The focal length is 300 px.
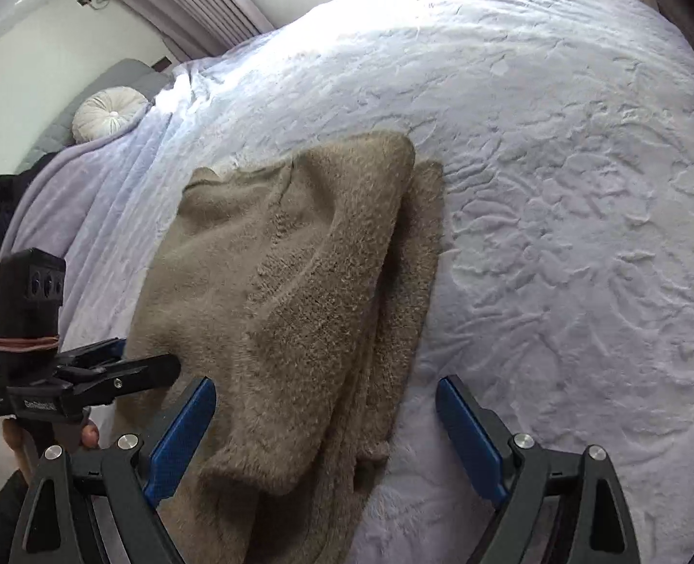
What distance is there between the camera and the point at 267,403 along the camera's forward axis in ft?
0.31

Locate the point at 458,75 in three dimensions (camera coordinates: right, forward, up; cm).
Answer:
(9.1, 18.2, 16.3)

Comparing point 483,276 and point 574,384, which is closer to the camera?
point 574,384

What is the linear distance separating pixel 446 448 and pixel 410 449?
1.4 cm

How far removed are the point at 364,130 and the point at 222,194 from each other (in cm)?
12.2

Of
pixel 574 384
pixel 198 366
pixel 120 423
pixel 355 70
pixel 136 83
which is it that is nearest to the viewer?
pixel 574 384

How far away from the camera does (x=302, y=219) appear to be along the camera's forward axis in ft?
0.51

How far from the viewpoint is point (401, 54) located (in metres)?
0.25

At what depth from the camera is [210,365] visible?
13.3cm

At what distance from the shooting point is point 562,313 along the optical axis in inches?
3.66

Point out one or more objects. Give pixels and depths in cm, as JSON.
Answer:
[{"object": "sweater", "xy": [284, 297], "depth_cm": 11.0}, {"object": "round white cushion", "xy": [109, 114], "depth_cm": 79.3}]

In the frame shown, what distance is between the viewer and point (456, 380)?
0.10 metres

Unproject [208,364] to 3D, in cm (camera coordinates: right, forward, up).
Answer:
(-6.9, 13.4, -4.1)

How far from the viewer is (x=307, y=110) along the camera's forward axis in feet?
0.90

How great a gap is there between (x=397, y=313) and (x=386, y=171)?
0.204 ft

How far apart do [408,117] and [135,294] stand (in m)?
0.33

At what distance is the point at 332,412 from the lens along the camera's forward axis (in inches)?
4.10

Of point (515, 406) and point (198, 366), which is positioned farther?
point (198, 366)
